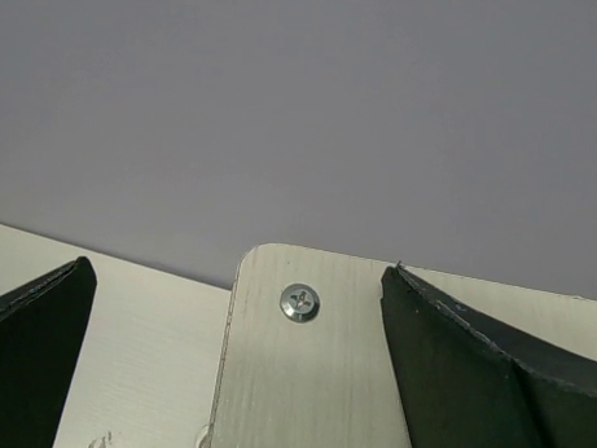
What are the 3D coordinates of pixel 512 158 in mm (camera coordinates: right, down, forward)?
(128, -39, 314)

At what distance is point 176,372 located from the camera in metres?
0.463

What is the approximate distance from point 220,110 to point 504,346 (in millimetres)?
266

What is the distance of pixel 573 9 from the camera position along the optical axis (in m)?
0.234

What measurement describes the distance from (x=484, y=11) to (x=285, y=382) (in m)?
0.198

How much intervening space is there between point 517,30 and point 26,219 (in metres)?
0.453

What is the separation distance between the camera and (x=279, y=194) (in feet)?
1.262

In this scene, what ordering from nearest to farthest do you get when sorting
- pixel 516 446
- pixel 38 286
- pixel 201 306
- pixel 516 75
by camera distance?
pixel 516 446 < pixel 38 286 < pixel 516 75 < pixel 201 306

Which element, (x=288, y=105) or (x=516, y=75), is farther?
(x=288, y=105)

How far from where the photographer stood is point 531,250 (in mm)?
384

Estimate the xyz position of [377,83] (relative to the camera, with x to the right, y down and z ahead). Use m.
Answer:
(0.044, -0.078, 0.286)

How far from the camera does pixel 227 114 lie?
0.325 metres

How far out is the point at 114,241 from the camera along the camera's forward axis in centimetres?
48.9

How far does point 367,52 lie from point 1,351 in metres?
0.232

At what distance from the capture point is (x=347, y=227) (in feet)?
1.317

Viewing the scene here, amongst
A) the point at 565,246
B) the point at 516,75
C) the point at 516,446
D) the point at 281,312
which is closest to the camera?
the point at 516,446

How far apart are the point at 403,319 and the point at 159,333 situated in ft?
1.279

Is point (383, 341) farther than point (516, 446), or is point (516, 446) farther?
point (383, 341)

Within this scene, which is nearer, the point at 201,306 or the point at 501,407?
the point at 501,407

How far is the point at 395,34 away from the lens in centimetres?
25.9

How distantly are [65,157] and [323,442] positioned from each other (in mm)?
345

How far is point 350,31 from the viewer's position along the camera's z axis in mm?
262

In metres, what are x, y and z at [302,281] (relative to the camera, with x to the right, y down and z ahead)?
(0.001, 0.017, 0.152)
